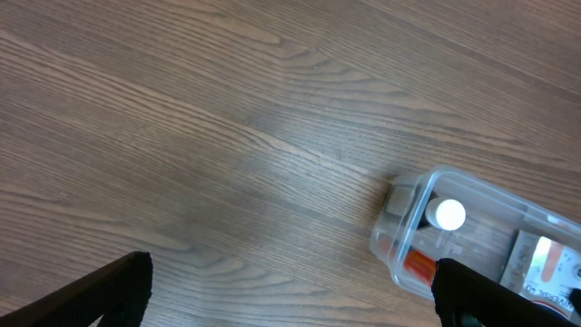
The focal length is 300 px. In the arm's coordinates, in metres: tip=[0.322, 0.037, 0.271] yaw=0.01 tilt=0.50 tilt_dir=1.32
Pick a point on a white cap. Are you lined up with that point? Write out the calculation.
White cap: at (445, 209)
Where the gripper would land: (260, 196)
Error right in the picture ≈ 0.169 m
Error up in the picture ≈ -0.004 m
Picture right, in the arm's axes = (cos(yaw), sin(yaw)) = (cos(0.01), sin(0.01)) = (1.000, 0.010)
Picture up, in the arm's axes = (-sin(yaw), cos(yaw)) = (-0.010, 1.000)
Move = error right × picture right + error up × picture up = 0.169 × (1.000, 0.010) + (-0.004) × (-0.010, 1.000) = (0.169, -0.002) m
Target = tip + move = (0.322, 0.037) + (0.169, -0.002) = (0.491, 0.035) m
Distance to move = √(0.169² + (-0.002)²) = 0.169 m
Lined up (within 0.02 m)? 0.169 ≥ 0.02, so no
